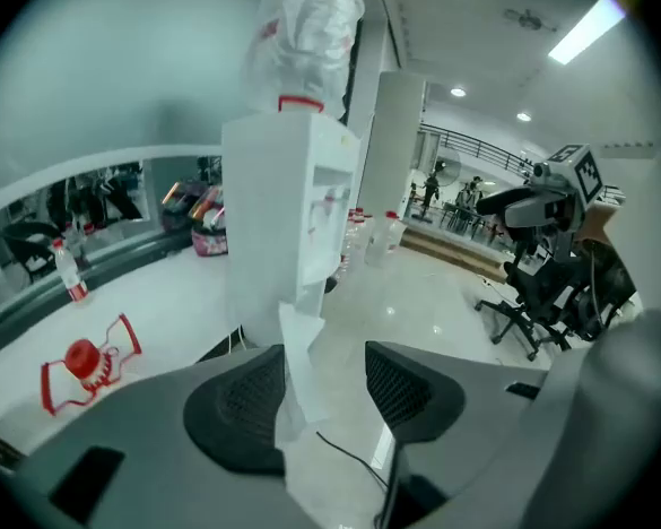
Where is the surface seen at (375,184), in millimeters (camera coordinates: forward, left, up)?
(1549, -443, 772)

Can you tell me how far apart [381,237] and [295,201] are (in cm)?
128.5

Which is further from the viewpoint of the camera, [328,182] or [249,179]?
[328,182]

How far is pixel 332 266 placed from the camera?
21.57 inches

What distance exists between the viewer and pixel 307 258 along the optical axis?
1.550 feet

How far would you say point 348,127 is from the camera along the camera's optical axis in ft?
4.57

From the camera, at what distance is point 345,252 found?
1.10 metres

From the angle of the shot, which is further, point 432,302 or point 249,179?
point 432,302

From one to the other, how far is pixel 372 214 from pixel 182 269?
5.268 feet

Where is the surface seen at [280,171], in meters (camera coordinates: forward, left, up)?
(0.304, 0.097, 0.185)

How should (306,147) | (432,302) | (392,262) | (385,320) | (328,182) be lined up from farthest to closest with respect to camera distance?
(392,262)
(432,302)
(385,320)
(328,182)
(306,147)

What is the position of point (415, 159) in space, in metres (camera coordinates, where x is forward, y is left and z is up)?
(1.474, -0.861, 1.048)

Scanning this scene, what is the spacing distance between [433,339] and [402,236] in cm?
169.4

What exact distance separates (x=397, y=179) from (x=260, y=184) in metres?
1.50

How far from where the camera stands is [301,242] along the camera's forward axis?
0.36m

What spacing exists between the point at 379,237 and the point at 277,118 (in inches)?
53.39

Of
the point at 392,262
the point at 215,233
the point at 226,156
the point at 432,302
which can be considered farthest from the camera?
the point at 392,262

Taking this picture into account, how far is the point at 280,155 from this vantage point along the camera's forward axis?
290 millimetres

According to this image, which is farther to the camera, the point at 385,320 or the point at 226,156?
the point at 385,320

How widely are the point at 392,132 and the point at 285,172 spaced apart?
61.39 inches

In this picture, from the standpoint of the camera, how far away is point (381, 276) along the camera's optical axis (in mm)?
1441

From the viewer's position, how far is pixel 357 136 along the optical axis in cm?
140.7

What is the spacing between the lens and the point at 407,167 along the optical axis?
54.11 inches
